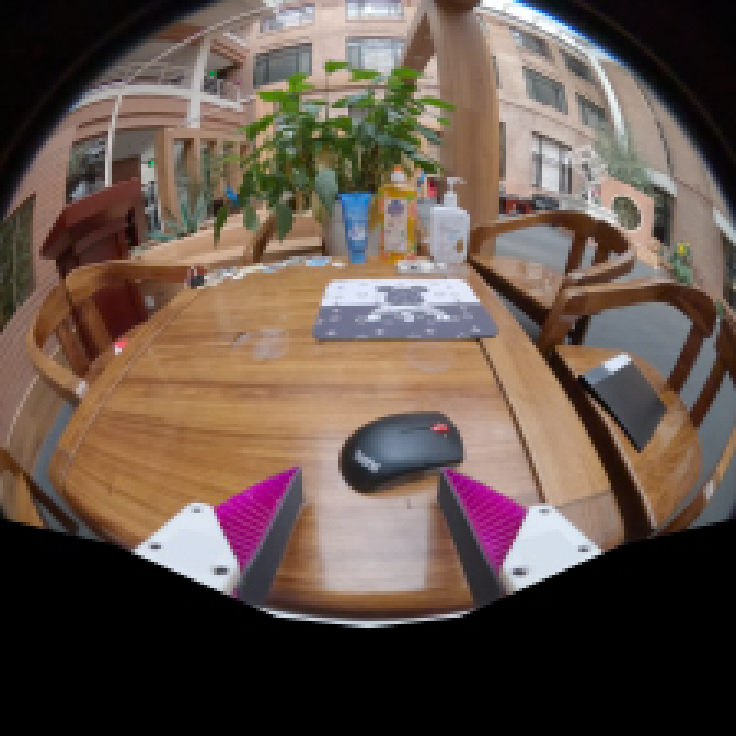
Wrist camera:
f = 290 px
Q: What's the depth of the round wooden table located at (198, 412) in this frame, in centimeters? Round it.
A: roughly 27 cm
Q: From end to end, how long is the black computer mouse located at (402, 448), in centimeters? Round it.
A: roughly 9 cm
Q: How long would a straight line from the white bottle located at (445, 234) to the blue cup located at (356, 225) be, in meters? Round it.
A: roughly 0.19 m
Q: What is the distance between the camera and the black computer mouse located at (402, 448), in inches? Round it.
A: roughly 8 in
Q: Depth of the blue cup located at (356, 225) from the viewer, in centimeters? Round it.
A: roughly 57 cm
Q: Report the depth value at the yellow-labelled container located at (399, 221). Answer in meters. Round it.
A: roughly 0.55 m
